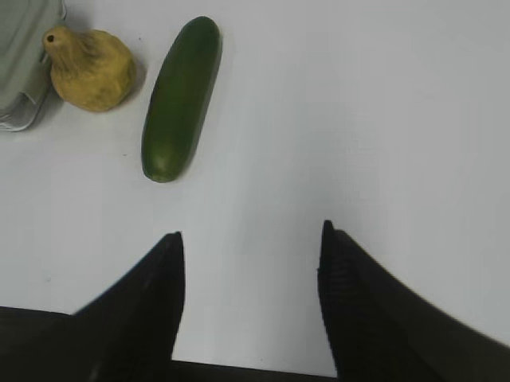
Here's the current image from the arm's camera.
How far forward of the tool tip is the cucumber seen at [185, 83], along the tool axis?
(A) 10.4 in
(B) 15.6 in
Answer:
A
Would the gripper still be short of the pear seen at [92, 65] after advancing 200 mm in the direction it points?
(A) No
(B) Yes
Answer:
B
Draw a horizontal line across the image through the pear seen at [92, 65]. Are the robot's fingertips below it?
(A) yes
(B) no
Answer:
A
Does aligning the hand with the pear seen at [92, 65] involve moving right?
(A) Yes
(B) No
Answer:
B
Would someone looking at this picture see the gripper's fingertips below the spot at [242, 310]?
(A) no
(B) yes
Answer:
A
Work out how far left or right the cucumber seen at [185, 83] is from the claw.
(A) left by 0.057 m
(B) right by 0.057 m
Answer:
A
